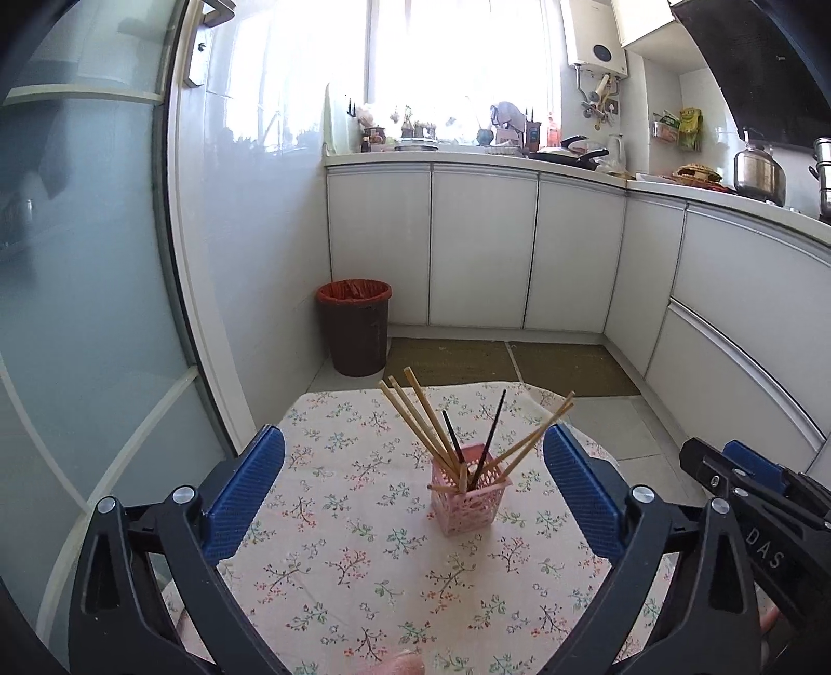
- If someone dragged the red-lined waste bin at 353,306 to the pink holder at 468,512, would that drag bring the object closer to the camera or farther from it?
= closer
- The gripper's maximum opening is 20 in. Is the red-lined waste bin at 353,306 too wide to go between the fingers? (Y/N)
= N.
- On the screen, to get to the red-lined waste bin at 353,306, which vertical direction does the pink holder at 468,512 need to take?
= up
